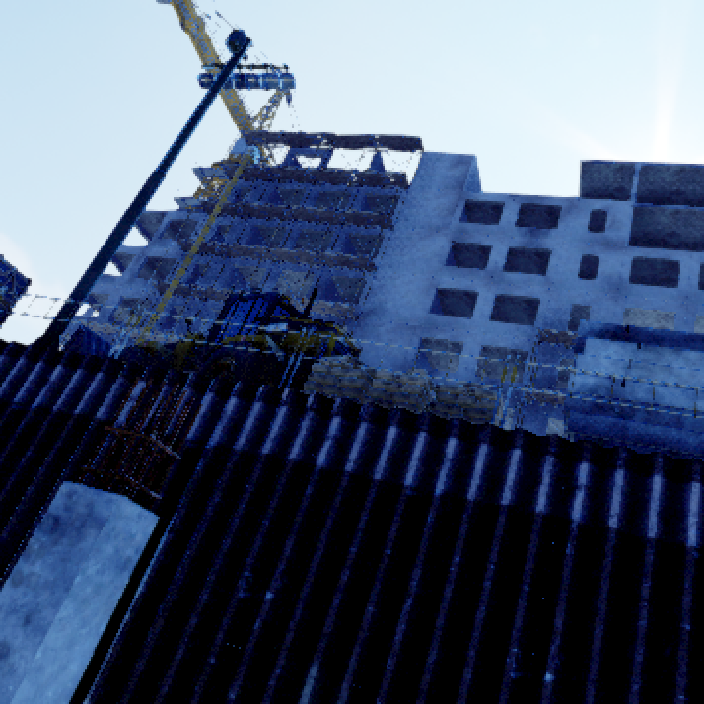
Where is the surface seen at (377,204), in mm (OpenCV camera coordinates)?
(2237, -11690, 49787)

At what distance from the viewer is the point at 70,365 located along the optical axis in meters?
13.0

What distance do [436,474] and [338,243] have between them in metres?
38.3

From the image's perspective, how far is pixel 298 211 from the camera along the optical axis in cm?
4769

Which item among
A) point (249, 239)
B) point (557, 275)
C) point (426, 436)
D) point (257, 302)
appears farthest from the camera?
point (249, 239)

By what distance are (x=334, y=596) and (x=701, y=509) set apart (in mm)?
5199

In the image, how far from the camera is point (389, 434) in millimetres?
10065

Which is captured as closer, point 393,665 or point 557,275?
point 393,665

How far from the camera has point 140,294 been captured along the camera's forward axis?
4677 centimetres

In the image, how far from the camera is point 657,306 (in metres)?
36.1

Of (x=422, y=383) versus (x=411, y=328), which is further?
(x=411, y=328)

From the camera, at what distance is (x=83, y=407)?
12271 mm

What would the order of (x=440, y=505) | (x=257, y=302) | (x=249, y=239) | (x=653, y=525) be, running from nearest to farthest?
1. (x=653, y=525)
2. (x=440, y=505)
3. (x=257, y=302)
4. (x=249, y=239)

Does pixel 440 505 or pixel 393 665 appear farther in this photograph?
pixel 440 505

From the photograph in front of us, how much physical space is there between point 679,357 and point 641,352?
1.97 ft

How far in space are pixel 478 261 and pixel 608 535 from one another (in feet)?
126

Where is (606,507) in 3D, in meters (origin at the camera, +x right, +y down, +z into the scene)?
(3.59, 2.18, 8.51)

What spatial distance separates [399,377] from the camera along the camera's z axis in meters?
11.7

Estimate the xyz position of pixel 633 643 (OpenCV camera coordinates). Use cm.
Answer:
(353, 363, 752)

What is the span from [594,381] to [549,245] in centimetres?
3286

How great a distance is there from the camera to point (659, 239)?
1668 inches

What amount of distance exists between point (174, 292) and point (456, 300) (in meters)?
20.6

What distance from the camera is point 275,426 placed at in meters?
10.8
